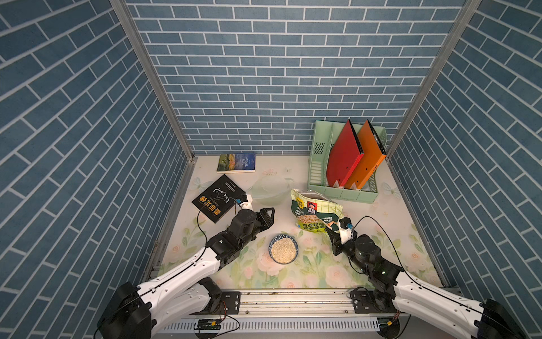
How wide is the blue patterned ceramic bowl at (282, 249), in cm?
11.7
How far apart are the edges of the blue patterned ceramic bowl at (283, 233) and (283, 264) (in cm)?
11.8
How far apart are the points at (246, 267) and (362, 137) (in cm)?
72.2
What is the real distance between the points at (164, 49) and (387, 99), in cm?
99.3
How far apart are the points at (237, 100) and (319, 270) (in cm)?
83.9
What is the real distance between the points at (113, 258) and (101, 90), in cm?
54.4
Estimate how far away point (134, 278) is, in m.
0.80
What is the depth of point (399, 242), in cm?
90.5
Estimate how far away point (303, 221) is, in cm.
79.0
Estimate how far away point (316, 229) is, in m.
0.82
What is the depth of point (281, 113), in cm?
105.1
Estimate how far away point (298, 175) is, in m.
1.15
